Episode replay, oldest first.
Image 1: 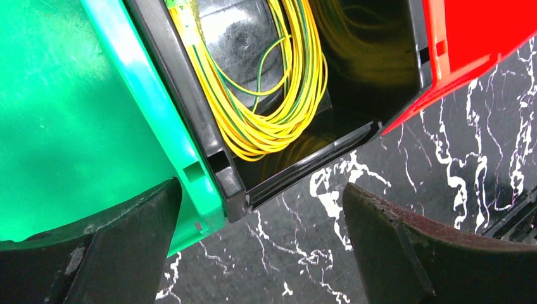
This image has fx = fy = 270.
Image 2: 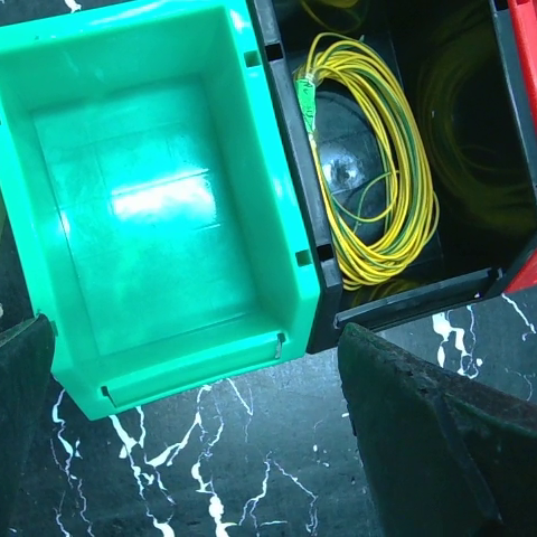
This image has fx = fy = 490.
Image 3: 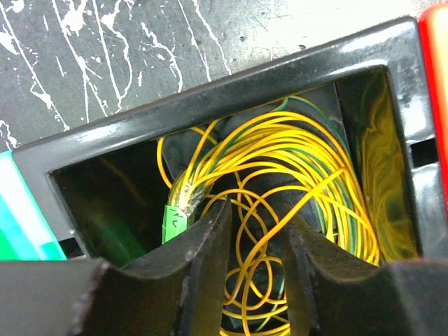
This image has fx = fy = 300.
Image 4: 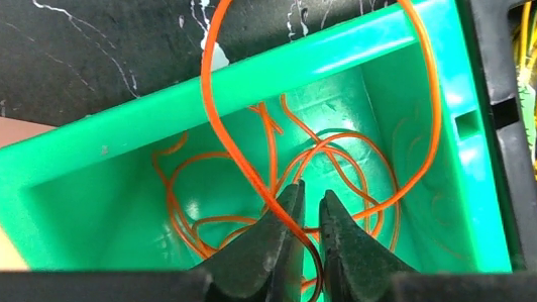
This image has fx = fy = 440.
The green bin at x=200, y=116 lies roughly 5.9 cm from the fingertips.
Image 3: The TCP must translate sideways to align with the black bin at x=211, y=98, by 1.0 cm to the left.
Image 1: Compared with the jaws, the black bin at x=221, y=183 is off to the left.
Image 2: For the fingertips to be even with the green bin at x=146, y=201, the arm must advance 12.8 cm.
